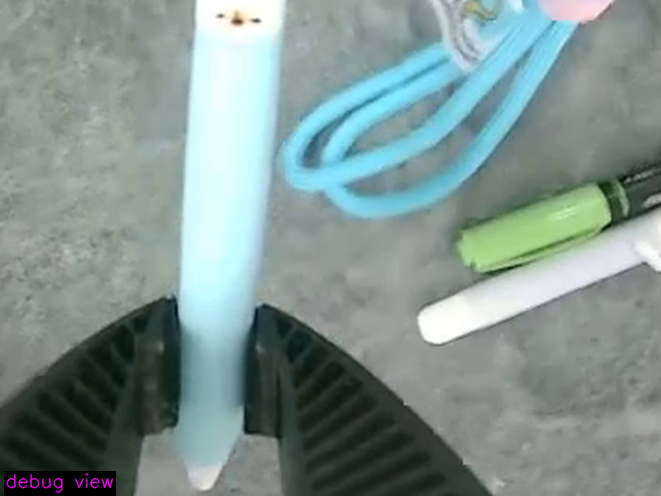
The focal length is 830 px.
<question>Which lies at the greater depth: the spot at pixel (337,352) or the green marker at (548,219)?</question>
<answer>green marker at (548,219)</answer>
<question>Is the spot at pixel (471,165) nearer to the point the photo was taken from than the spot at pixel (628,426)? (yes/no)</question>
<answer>yes</answer>
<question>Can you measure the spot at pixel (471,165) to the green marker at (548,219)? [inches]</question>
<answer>1.0</answer>
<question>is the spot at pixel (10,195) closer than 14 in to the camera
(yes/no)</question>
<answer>yes</answer>
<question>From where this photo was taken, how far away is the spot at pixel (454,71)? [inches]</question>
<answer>8.6</answer>
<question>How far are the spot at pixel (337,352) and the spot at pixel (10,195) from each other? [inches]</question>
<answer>5.4</answer>
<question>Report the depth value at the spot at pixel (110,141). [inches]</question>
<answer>8.6</answer>
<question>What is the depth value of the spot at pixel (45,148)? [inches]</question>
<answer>8.6</answer>
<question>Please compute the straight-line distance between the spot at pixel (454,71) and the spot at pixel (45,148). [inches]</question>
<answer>4.3</answer>
